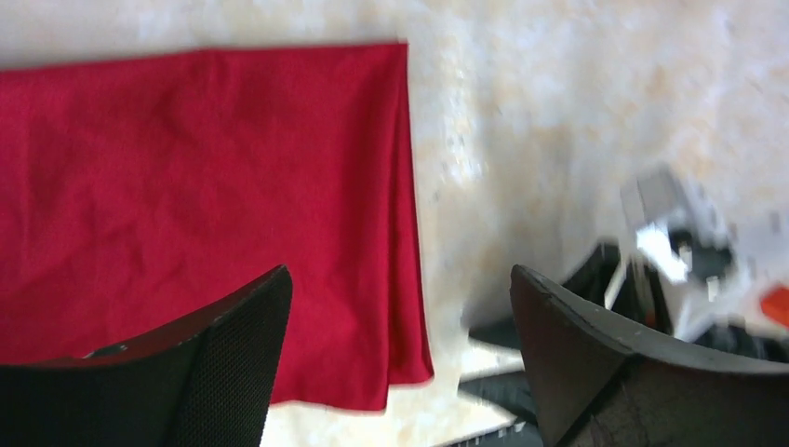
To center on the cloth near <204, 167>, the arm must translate left.
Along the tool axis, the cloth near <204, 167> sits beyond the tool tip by 8.0 cm.
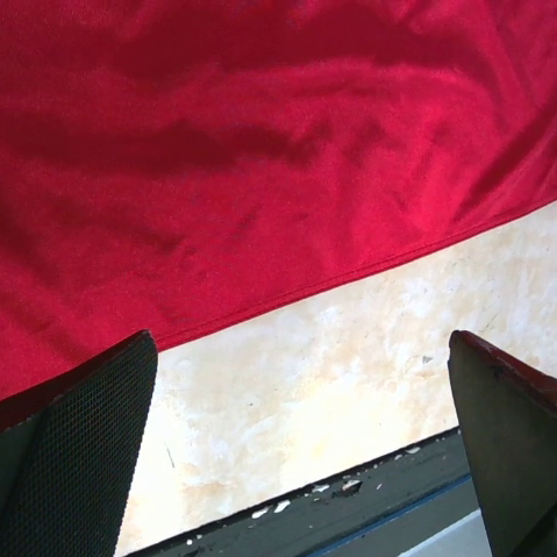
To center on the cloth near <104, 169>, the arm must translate left.
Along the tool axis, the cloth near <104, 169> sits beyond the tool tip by 6.8 cm.
